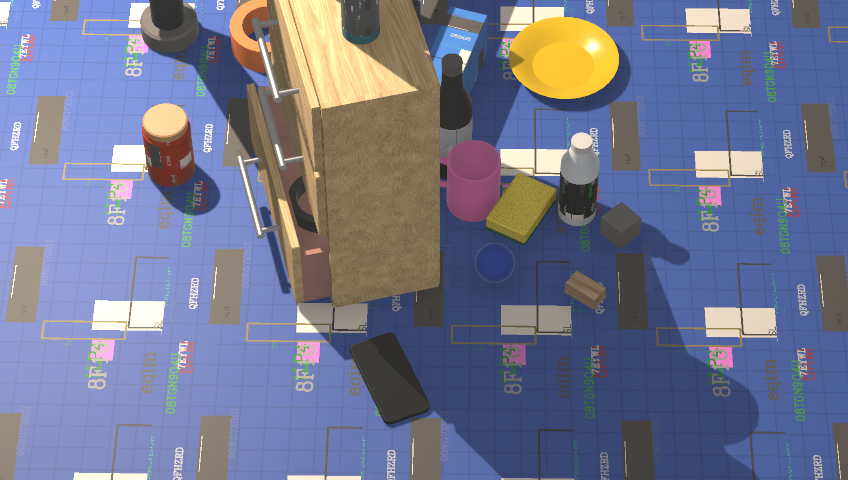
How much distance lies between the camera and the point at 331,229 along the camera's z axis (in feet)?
11.215

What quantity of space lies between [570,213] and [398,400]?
0.401m

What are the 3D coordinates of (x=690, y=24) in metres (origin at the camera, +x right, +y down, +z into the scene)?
(0.416, -0.336, 3.893)

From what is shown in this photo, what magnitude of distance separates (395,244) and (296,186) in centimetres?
24.1

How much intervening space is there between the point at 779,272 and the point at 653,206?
213mm

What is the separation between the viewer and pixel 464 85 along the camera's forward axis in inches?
147.65

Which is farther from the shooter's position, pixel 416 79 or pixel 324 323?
pixel 324 323

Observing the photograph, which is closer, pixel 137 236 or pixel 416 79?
pixel 416 79

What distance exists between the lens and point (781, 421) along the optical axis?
344.0 cm

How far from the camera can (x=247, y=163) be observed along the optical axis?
11.898 ft

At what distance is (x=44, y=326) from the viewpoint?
354.4cm

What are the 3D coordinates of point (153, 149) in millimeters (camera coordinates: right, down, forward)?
(-394, -132, 3630)

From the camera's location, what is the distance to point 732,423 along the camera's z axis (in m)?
3.438

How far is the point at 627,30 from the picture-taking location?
3.886 metres

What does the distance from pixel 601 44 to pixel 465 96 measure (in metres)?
0.350

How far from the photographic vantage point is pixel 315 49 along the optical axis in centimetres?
328.0
